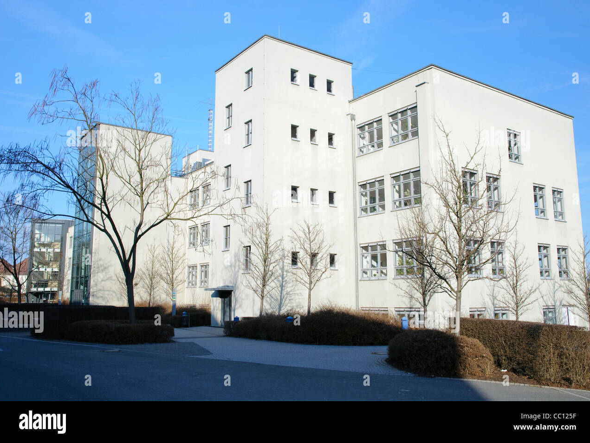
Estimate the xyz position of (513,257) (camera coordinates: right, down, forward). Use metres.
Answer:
(12.06, 2.00, 26.50)

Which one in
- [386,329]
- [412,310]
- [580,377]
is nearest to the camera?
[580,377]

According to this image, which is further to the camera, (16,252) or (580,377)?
(16,252)

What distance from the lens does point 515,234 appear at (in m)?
27.5

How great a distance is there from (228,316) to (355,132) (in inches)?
572

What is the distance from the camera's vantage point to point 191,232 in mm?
40766

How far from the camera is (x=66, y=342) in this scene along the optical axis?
68.3ft

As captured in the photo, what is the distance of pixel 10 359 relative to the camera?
14358mm

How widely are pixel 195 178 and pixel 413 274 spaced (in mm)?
11801

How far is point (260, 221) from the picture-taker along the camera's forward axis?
92.9 ft

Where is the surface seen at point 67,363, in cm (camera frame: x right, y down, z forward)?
(-625, 388, 1321)

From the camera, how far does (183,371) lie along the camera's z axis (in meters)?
12.0

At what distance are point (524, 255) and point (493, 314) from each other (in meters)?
4.71

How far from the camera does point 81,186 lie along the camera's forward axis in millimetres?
21629

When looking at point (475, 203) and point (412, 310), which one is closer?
point (475, 203)

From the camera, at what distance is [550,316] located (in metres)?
29.0

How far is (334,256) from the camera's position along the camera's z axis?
30.2 m

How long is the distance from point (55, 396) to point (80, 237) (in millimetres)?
43832

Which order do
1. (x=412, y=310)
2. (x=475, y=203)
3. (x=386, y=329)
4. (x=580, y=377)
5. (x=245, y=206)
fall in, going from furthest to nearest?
(x=245, y=206) → (x=412, y=310) → (x=386, y=329) → (x=475, y=203) → (x=580, y=377)

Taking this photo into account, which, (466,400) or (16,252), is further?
(16,252)

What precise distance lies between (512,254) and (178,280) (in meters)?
26.8

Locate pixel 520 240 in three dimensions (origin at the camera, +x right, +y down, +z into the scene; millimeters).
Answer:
(13093, 1079, 27868)

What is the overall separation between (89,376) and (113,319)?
16494 mm
